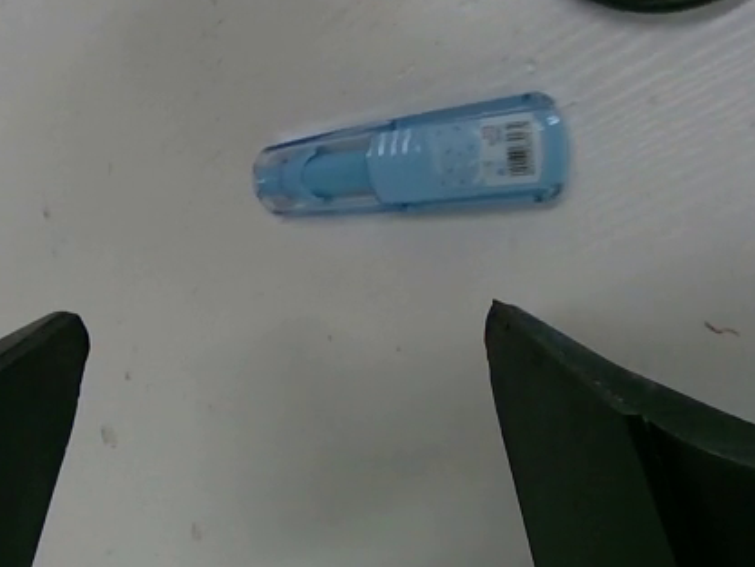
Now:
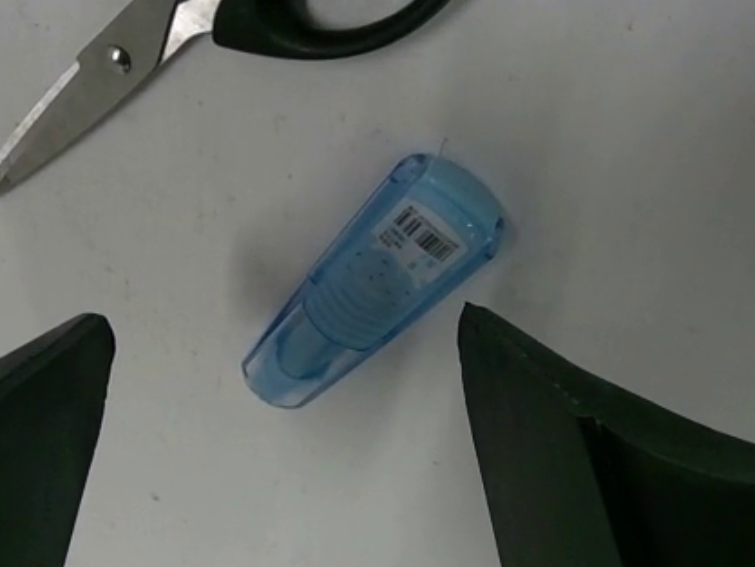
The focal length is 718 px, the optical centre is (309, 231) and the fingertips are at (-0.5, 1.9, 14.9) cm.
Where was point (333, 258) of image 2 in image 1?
[427, 120]
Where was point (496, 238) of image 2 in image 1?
[552, 193]
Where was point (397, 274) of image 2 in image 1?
[470, 162]
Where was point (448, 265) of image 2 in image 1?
[512, 182]
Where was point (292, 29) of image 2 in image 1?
out of view
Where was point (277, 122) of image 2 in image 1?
[468, 0]
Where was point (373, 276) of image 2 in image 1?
[451, 151]
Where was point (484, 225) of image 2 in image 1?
[554, 176]
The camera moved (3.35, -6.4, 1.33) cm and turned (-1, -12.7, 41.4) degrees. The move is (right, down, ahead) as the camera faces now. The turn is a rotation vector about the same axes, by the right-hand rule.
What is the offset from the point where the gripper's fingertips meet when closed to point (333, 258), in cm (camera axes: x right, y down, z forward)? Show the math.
Match in image 1: (427, 120)
Lens distortion: small
Without the rotation = (427, 120) rotated by (1, 12.7, -41.4) degrees = (470, -7)
Shift in y = -7 - 258 = -265 px
Pixels from centre = -7 - 231 = -238 px
Depth = (focal length * move down - pixels from centre * move ahead) / shift = (718 * (-6.4) - (-238) * 1.33) / (-265) = (-4595.2 - (-316.54)) / (-265) = -4278.66 / (-265) = 16.1 cm
Right of the camera = (x - centre x) * depth / focal length = (333 - 309) * 16.1 / 718 = 0.5 cm
Down from the camera = (y - centre y) * depth / focal length = (258 - 231) * 16.1 / 718 = 0.6 cm
From the fingertips = (right, down, depth) - fingertips = (0.5, 0.6, 16.1) - (-0.5, 1.9, 14.9) = (1.0, -1.3, 1.2) cm
Is that point where the fingertips would close? no
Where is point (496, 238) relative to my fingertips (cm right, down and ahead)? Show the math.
Match in image 1: (552, 193)
Lens distortion: small
Without the rotation = (552, 193) rotated by (1, 12.7, -41.4) degrees = (630, -48)
Shift in y = -48 - 238 = -286 px
Pixels from centre = -48 - 231 = -279 px
Depth = (focal length * move down - pixels from centre * move ahead) / shift = (718 * (-6.4) - (-279) * 1.33) / (-286) = (-4595.2 - (-371.07)) / (-286) = -4224.13 / (-286) = 14.8 cm
Right of the camera = (x - centre x) * depth / focal length = (496 - 309) * 14.8 / 718 = 3.9 cm
Down from the camera = (y - centre y) * depth / focal length = (238 - 231) * 14.8 / 718 = 0.1 cm
From the fingertips = (right, down, depth) - fingertips = (3.9, 0.1, 14.8) - (-0.5, 1.9, 14.9) = (4.4, -1.8, -0.1) cm
Is that point where the fingertips would close? maybe
